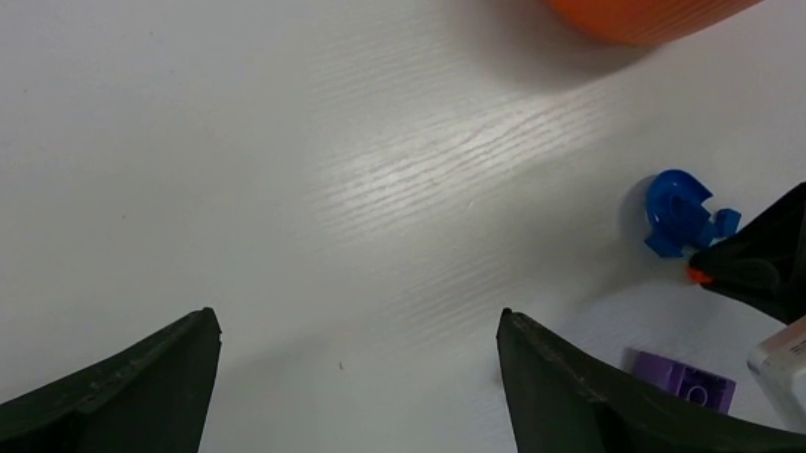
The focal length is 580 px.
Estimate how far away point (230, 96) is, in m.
0.296
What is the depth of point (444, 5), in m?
0.318
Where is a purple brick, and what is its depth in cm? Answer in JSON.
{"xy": [705, 389], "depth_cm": 33.1}
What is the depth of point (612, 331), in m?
0.337
